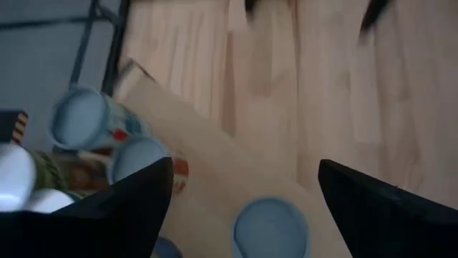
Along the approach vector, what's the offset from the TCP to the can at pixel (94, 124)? Something like 10.7 cm.
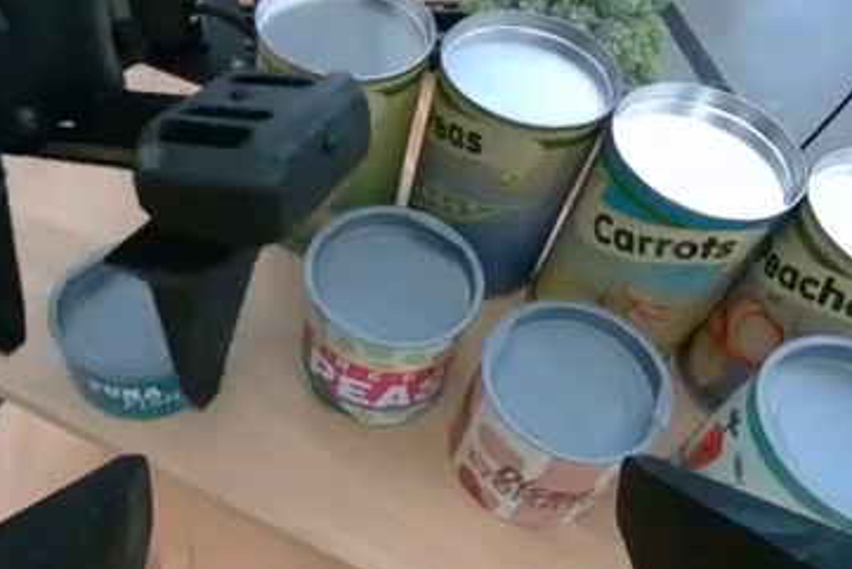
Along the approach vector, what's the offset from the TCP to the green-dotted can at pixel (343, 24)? Something like 21.1 cm.
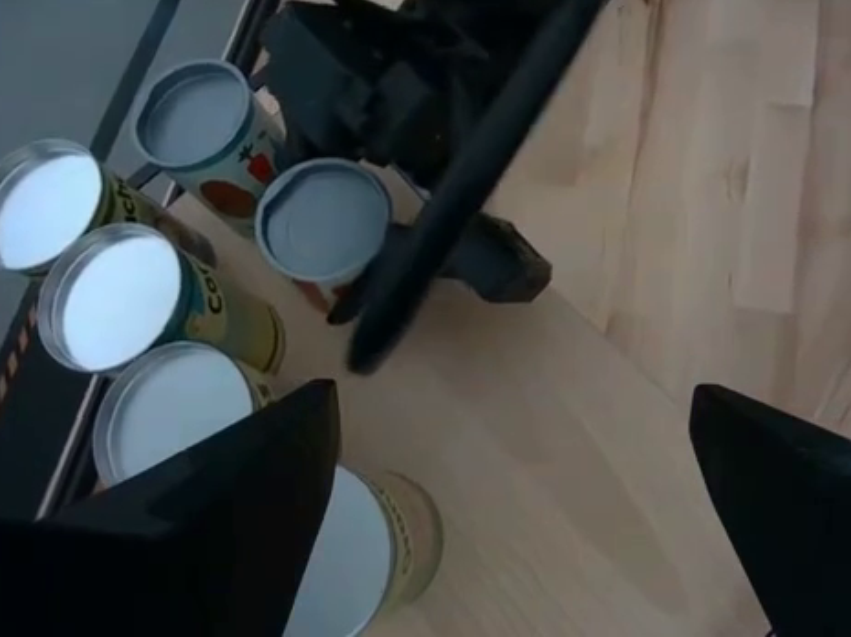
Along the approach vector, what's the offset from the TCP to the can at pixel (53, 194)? Something like 17.4 cm.
